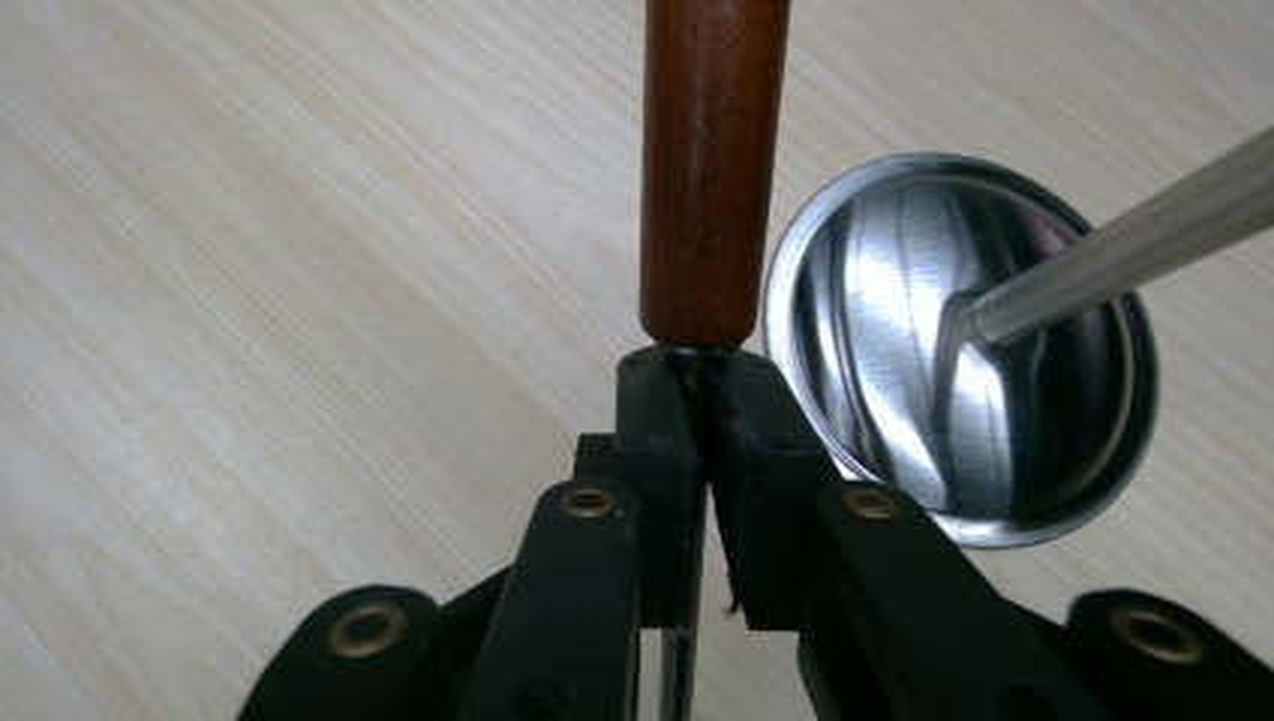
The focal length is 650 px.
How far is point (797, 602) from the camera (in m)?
0.078
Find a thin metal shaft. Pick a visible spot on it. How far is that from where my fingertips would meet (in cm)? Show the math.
Where the fingertips would meet: at (687, 410), depth ≈ 11.2 cm
Thin metal shaft: at (1215, 208), depth ≈ 13.7 cm
Ahead = object depth - fingertip depth = 13.7 - 11.2 = 2.5 cm
Right of the fingertips ≈ 11.4 cm
Down from the fingertips ≈ -4.1 cm
Straight-line distance = √(ahead² + right² + down²) = √(2.5² + 11.4² + (-4.1)²) = 12.4 cm
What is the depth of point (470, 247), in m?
0.229
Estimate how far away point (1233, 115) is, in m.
0.276
